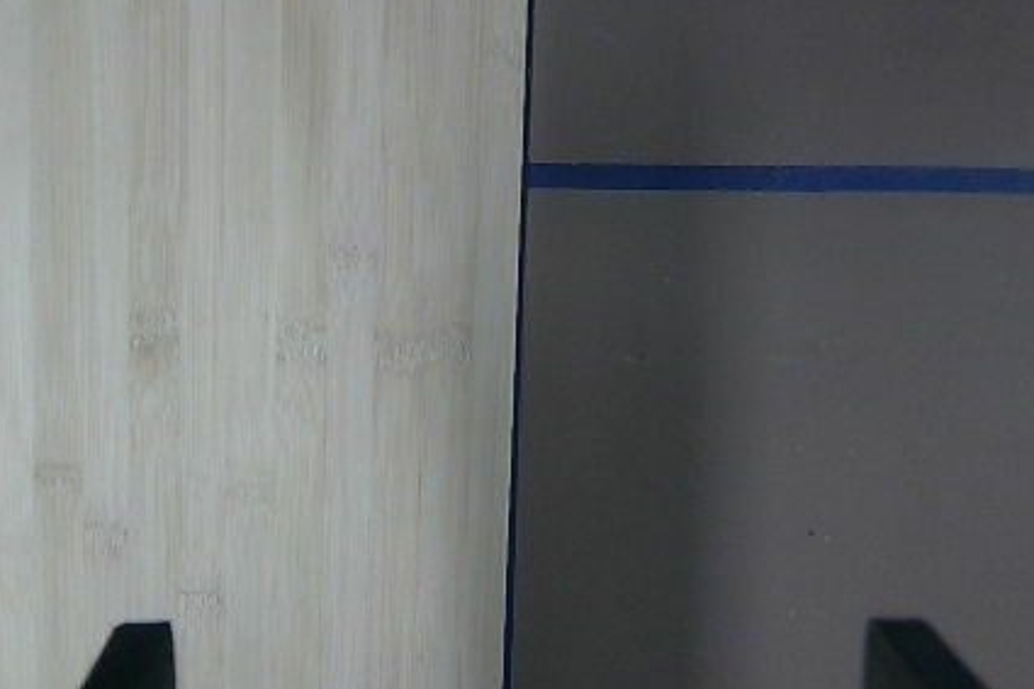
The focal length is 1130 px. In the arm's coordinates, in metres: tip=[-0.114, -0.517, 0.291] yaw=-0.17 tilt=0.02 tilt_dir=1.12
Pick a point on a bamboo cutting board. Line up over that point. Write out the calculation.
Bamboo cutting board: at (208, 164)
Spot straight below the gripper: (455, 329)
Error right in the picture ≈ -0.094 m
Error up in the picture ≈ 0.067 m
Picture right, in the arm's axes = (cos(yaw), sin(yaw)) = (cos(-0.17), sin(-0.17)) = (0.986, -0.169)
Picture up, in the arm's axes = (-sin(yaw), cos(yaw)) = (0.169, 0.986)
Move = error right × picture right + error up × picture up = -0.094 × (0.986, -0.169) + 0.067 × (0.169, 0.986) = (-0.081, 0.082) m
Target = tip + move = (-0.114, -0.517) + (-0.081, 0.082) = (-0.195, -0.435) m
Distance to move = √((-0.081)² + 0.082²) = 0.115 m
Lined up already (within 0.02 m)? 0.115 ≥ 0.02, so no
